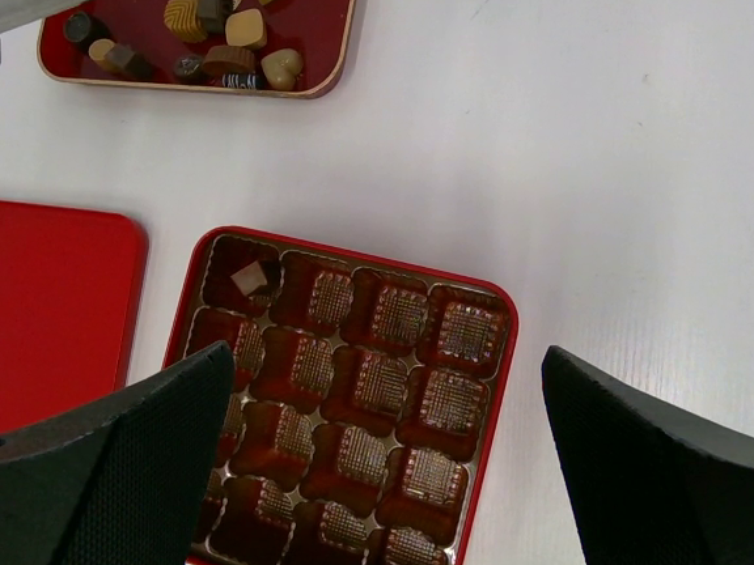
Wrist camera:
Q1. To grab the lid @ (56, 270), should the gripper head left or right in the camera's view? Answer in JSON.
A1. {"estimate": "left"}

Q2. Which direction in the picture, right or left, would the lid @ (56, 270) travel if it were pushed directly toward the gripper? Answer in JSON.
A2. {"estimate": "right"}

